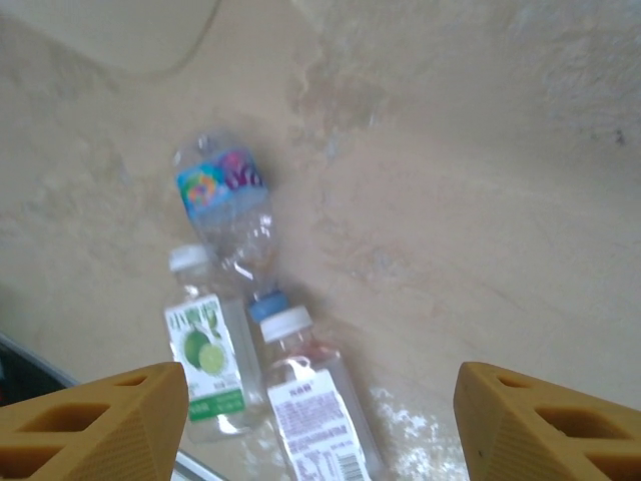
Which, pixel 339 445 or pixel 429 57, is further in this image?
pixel 429 57

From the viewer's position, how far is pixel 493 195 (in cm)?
30.4

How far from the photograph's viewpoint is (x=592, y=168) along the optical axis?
0.286m

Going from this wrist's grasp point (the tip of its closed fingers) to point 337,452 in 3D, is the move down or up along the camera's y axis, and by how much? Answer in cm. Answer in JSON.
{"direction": "down", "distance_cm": 11.8}

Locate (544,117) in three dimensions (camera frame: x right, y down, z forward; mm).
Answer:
(173, -92, 298)

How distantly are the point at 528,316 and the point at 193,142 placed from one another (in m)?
0.296

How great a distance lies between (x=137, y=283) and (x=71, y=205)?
125mm

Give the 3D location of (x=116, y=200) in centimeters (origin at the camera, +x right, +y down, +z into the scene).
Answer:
(-21.0, -3.9, 40.9)

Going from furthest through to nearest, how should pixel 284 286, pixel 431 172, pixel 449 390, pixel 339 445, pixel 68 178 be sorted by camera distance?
1. pixel 68 178
2. pixel 284 286
3. pixel 431 172
4. pixel 449 390
5. pixel 339 445

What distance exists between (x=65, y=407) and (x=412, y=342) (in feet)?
0.893

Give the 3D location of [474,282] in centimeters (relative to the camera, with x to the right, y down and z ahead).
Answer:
(12.0, 3.4, 30.2)

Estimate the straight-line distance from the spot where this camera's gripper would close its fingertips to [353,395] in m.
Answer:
0.224

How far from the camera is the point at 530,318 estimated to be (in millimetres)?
288

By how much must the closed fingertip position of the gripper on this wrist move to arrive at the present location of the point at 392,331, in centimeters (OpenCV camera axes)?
(5.9, 4.1, 22.2)

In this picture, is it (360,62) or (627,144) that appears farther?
(360,62)

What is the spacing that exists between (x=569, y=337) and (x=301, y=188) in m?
0.236

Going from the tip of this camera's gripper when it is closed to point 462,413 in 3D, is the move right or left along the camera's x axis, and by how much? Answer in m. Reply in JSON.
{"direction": "right", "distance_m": 0.032}

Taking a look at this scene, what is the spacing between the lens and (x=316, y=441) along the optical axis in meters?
0.284

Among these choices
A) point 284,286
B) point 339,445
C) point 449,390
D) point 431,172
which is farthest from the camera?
point 284,286

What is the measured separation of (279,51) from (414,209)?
19.8cm

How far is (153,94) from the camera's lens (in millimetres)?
409

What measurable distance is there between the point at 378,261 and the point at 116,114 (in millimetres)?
320

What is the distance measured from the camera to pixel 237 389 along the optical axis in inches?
11.98

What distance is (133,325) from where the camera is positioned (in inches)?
15.28

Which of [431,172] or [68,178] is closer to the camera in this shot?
[431,172]

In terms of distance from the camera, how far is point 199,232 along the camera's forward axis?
0.332 meters

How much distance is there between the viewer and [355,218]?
1.095ft
